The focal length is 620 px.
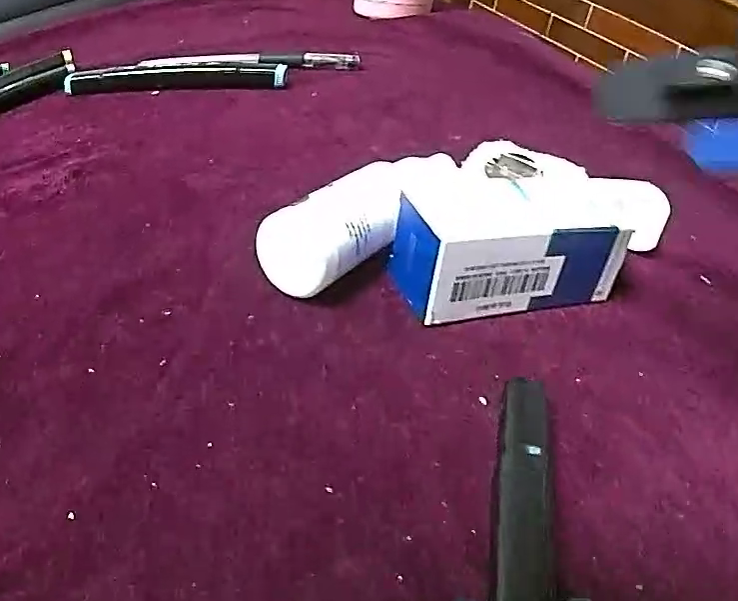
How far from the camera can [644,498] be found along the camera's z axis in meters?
0.153

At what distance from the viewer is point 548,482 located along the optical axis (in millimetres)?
146

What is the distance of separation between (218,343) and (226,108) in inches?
7.51

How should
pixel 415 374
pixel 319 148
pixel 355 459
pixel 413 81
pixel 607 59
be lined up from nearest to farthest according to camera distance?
pixel 355 459 < pixel 415 374 < pixel 319 148 < pixel 413 81 < pixel 607 59

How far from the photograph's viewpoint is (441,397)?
178 mm

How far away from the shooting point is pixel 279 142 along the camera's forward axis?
0.299 m

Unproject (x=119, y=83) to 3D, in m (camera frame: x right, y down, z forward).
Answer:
(-0.162, -0.144, 0.352)

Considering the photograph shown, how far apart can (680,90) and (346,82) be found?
0.872 ft

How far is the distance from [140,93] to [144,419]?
10.27 inches

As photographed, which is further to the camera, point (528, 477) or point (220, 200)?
point (220, 200)

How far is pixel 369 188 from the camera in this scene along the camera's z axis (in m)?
0.220

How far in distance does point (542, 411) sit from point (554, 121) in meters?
0.249

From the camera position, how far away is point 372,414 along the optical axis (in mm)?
172

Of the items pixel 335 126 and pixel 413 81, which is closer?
pixel 335 126

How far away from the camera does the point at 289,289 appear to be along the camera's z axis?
204 mm

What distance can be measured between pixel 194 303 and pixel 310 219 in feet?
0.156

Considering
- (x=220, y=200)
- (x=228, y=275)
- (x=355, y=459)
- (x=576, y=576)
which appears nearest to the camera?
(x=576, y=576)

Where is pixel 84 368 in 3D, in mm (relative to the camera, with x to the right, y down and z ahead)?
(-91, 16, 181)

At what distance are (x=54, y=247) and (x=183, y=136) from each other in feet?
0.328

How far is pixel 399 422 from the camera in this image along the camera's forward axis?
17.0cm

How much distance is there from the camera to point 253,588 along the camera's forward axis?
129 mm

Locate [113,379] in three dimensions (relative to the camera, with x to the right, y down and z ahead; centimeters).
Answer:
(-7.9, 1.9, 17.7)

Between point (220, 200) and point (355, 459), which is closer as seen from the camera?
point (355, 459)
